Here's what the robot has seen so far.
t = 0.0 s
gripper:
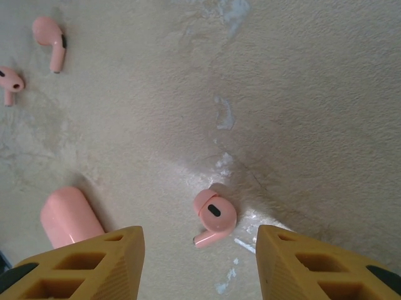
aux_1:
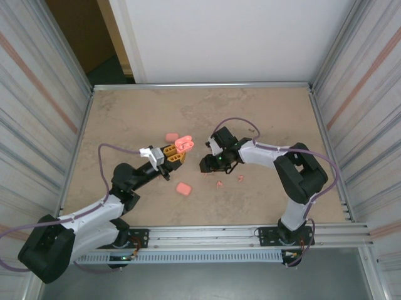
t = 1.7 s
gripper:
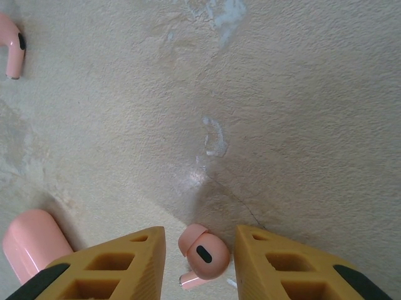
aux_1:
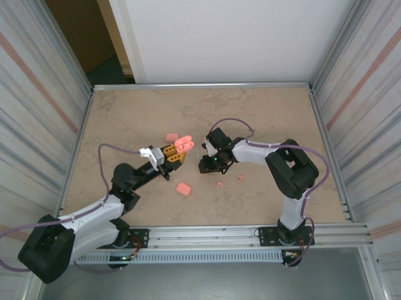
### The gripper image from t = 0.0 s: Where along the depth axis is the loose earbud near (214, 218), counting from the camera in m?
0.103

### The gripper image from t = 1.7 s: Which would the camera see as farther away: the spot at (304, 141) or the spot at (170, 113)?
spot at (170, 113)

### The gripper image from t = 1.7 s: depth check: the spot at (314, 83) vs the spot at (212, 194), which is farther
spot at (212, 194)

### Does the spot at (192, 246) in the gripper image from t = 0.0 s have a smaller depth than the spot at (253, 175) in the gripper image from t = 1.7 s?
No

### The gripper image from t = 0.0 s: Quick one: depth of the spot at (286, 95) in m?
0.093

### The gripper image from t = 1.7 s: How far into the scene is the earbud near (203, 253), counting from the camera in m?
0.088

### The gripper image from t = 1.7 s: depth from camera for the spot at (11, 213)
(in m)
0.182

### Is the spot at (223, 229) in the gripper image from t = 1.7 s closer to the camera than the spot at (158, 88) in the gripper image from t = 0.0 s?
Yes

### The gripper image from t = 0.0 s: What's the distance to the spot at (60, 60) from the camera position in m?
0.157

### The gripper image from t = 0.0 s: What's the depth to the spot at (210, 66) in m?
0.107

